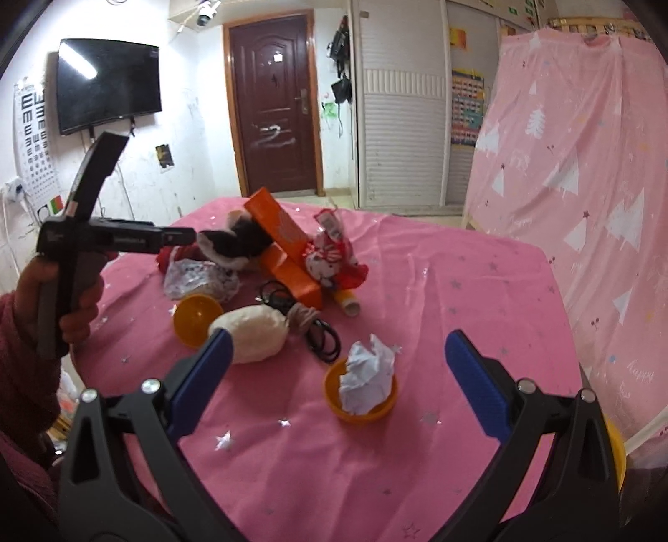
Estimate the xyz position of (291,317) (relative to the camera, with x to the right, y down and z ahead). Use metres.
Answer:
(-0.034, 0.039, 0.180)

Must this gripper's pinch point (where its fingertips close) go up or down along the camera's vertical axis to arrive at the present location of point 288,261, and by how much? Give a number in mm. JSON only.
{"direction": "up", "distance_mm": 38}

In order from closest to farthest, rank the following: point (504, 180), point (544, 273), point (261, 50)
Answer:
point (544, 273) < point (504, 180) < point (261, 50)

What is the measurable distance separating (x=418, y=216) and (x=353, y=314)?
6.804 feet

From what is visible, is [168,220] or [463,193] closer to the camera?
[168,220]

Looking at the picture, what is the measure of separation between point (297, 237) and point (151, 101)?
6.023 ft

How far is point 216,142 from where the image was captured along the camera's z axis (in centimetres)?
223.0

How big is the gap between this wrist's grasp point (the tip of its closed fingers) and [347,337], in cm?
6.0

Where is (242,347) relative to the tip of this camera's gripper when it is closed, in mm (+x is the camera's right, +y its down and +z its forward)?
(-59, 15, 13)

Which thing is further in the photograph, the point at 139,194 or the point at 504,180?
the point at 139,194

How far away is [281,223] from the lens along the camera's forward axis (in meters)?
0.214

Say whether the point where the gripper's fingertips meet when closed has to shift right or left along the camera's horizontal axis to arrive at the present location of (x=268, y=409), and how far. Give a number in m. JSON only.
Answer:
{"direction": "left", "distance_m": 0.045}

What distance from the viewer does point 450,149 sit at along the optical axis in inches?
72.89

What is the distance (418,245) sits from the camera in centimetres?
29.2

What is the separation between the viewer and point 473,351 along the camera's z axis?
0.285 feet

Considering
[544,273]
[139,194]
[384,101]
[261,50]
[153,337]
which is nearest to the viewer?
[153,337]

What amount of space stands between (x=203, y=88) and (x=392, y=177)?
6.795 feet

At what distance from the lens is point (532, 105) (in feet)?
2.721

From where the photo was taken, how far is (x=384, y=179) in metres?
1.982

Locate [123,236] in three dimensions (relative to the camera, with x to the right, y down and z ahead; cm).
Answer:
(-17.2, -2.1, 15.1)

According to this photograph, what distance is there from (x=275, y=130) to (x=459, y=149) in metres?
1.746

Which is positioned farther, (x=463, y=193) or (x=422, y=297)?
(x=463, y=193)

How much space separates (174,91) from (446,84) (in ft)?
7.215

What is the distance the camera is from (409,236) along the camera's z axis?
0.311m

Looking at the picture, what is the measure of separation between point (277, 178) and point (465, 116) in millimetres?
1923

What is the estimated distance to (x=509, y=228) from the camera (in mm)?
1122

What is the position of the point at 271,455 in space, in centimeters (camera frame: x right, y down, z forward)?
(-3.7, 10.7, 11.0)
